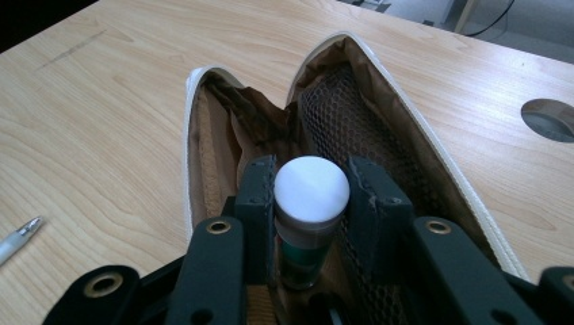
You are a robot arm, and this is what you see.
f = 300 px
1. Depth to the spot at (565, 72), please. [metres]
0.28 metres
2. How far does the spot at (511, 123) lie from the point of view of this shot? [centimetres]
25 centimetres
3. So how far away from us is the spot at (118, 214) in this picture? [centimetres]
22 centimetres
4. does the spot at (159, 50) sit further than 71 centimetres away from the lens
No
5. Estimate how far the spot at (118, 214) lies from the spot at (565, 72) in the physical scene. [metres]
0.41 metres
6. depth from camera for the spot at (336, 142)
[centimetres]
16 centimetres
